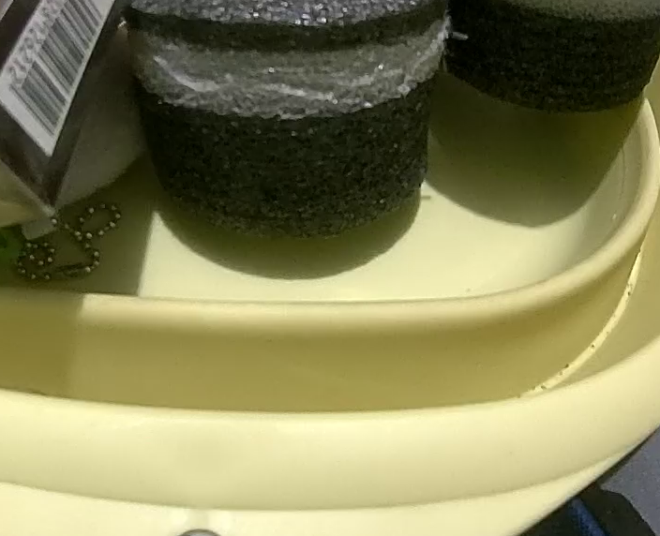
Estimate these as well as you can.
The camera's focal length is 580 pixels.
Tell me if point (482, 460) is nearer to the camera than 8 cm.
yes
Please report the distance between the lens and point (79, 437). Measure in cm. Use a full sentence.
The z-distance from the camera to point (79, 437) is 4.9 cm.
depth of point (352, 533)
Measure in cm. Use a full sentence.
The range from the camera to point (352, 533) is 5.3 cm.
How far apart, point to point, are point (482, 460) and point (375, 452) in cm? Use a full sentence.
The distance from point (482, 460) to point (375, 452) is 1.1 cm.
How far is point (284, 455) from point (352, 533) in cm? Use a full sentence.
Going straight from point (284, 455) to point (352, 533) covers 1.2 cm.
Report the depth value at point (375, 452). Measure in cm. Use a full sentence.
From the look of it, point (375, 452) is 5.2 cm from the camera.
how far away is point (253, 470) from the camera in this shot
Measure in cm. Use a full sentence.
From the look of it, point (253, 470) is 5.0 cm from the camera.
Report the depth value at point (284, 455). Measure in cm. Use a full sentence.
From where the picture was taken, point (284, 455) is about 5.1 cm away.
